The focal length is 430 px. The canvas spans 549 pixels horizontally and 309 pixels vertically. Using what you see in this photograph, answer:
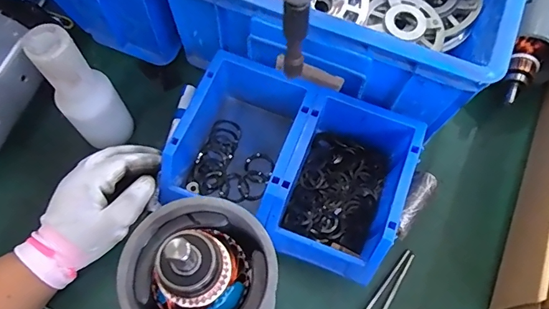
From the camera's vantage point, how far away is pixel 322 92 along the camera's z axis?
411 millimetres

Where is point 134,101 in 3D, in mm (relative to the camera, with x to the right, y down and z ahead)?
(-156, -59, 482)

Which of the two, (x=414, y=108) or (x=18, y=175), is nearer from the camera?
(x=414, y=108)

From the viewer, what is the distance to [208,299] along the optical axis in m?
0.20

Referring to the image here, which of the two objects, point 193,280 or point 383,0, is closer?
point 193,280

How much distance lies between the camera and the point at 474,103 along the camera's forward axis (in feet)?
1.65

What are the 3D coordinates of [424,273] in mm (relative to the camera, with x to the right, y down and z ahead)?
(145, 115, 414)

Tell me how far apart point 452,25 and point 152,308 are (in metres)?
0.37

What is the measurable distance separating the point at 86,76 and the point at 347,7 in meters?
0.24

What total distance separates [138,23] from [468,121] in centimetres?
37.9

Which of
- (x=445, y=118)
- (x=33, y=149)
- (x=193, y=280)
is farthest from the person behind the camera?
(x=33, y=149)

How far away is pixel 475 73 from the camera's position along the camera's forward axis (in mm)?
335

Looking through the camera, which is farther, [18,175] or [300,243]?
[18,175]

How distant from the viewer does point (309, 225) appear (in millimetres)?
419

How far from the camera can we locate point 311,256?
0.39m

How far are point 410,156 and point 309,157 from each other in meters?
0.11

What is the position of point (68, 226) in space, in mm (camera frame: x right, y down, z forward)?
(-183, 64, 379)

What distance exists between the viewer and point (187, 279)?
182 mm

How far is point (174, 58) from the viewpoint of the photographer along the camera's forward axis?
0.50 meters

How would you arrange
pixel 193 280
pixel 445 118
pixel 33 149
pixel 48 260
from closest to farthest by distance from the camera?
pixel 193 280, pixel 48 260, pixel 445 118, pixel 33 149

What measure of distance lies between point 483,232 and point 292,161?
21.4 cm

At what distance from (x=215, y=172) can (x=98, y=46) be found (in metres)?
0.22

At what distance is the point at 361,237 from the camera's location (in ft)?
1.38
